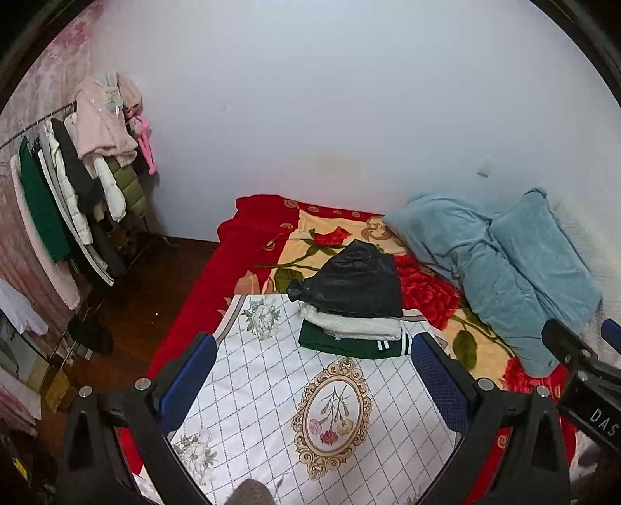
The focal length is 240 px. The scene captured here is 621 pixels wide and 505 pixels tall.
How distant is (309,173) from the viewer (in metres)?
1.28

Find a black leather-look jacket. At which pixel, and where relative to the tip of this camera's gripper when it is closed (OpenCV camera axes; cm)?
[355,282], offset (13.3, 3.6, 62.7)

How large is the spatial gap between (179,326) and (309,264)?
1.988ft

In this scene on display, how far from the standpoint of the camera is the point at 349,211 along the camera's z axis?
1391 mm

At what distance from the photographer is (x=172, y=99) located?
99.2 cm

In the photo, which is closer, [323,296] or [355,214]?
[323,296]

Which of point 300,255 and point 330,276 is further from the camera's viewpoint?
point 300,255

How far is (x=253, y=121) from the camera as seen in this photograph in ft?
3.60

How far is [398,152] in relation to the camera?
1115 millimetres

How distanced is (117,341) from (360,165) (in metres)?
1.81

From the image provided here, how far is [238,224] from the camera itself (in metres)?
1.20

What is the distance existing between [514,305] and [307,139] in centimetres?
128.2

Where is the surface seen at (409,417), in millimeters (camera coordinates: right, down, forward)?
(302, 501, 593)

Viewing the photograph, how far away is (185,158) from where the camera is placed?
50.19 inches

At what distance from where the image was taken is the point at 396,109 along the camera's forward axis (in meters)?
0.95

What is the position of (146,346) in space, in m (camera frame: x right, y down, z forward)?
(-0.976, 0.500, 1.063)

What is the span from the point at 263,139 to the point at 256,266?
71.0cm
